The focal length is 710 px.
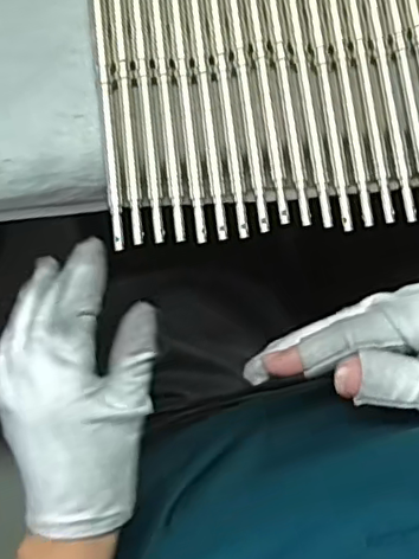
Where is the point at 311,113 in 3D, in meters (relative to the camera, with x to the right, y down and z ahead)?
(0.050, -0.082, 0.341)

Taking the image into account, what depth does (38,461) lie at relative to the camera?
0.374 meters

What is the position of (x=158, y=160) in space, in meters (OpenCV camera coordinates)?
(-0.025, -0.058, 0.340)

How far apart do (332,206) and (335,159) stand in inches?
0.92

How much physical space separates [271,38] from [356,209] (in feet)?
0.319

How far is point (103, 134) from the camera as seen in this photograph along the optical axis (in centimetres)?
34.5

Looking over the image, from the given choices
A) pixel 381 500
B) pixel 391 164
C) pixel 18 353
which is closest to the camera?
pixel 381 500

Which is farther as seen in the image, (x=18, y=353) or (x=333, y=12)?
(x=18, y=353)

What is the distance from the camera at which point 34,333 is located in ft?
1.258

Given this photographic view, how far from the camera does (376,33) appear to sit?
0.346 m

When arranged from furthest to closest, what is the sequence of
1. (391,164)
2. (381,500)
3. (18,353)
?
(18,353), (391,164), (381,500)

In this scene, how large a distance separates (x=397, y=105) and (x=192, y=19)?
0.368 feet

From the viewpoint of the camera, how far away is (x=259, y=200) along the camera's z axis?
33.5 centimetres

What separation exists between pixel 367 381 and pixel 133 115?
16.8 cm

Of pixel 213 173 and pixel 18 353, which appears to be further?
pixel 18 353

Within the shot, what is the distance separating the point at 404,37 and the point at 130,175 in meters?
0.153

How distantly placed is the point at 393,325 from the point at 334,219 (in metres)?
0.061

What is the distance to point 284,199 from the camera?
1.093ft

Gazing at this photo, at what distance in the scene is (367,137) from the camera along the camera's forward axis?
0.337 metres

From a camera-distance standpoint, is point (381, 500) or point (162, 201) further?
point (162, 201)

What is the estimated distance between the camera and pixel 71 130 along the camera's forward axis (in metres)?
0.350

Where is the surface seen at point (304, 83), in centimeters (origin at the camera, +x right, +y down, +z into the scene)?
(4.7, -9.7, 34.3)

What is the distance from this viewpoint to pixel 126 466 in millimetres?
380
